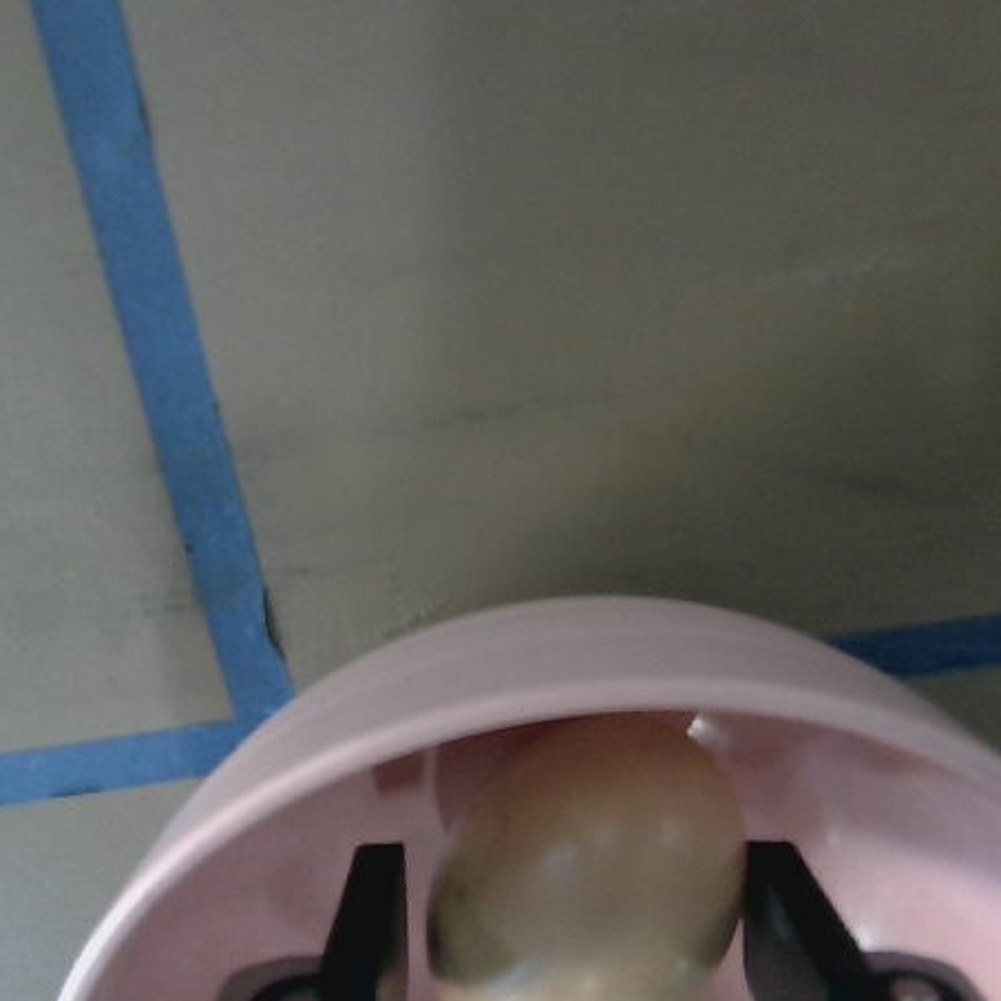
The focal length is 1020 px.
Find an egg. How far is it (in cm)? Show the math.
Position in the image: (588, 882)
Edge pixels: (431, 888), (741, 888)
Apparent size = 741 − 431 = 310 px
Actual size ≈ 4.5 cm
Depth = focal length × actual size ÷ apparent size = 1020 × 4.5 ÷ 310 = 14.8 cm
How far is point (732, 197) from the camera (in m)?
0.132
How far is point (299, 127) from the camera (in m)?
0.125
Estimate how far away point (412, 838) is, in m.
0.164
